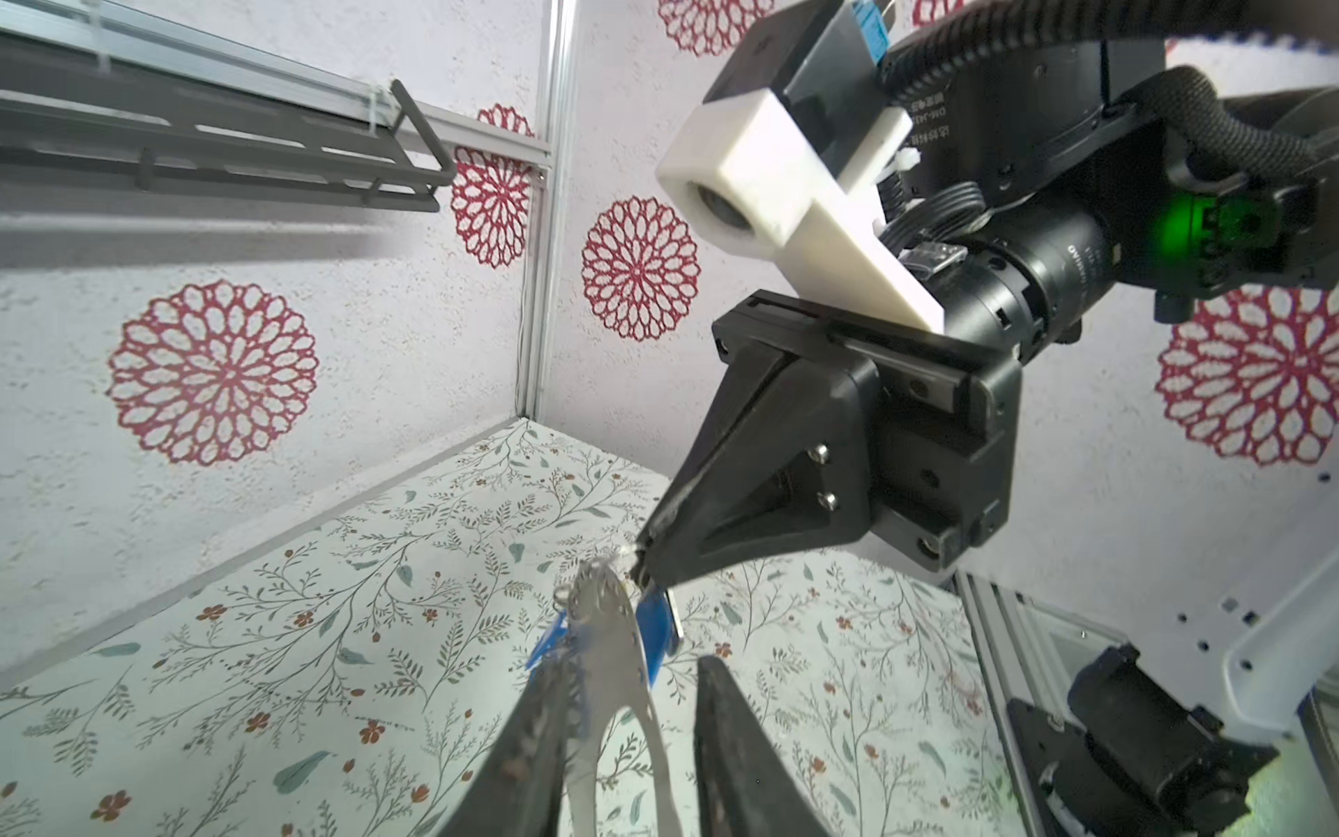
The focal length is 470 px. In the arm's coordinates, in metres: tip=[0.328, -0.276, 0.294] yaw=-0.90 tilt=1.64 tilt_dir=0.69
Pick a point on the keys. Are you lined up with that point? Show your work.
Keys: pixel (664, 630)
Where the gripper would land if lowered straight down: below the picture
Offset right in the picture ≈ 0.019 m
Offset up in the picture ≈ 0.053 m
Picture right, in the arm's axes = (cos(yaw), sin(yaw)) = (cos(-0.90), sin(-0.90)) = (0.622, -0.783)
Picture up, in the arm's axes = (-sin(yaw), cos(yaw)) = (0.783, 0.622)
Move = offset right · picture right + offset up · picture up = 0.019 · (0.622, -0.783) + 0.053 · (0.783, 0.622) = (0.053, 0.018) m
Target = tip + move = (0.328, -0.276) + (0.053, 0.018) = (0.381, -0.258) m
Length of the move = √(0.053² + 0.018²) = 0.056 m
Lined up (within 0.02 m)? 0.056 ≥ 0.02, so no
